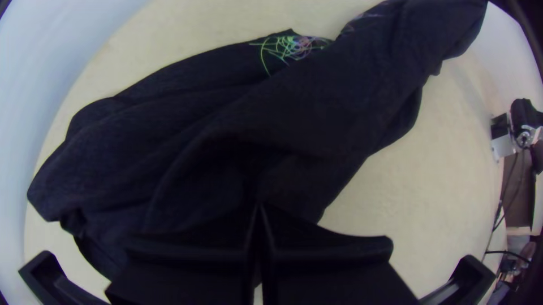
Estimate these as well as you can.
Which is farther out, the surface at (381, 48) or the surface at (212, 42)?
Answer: the surface at (212, 42)
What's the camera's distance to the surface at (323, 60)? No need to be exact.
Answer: 13 centimetres
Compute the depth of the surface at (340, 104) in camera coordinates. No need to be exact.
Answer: 13 centimetres
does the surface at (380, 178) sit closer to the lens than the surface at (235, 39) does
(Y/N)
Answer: Y
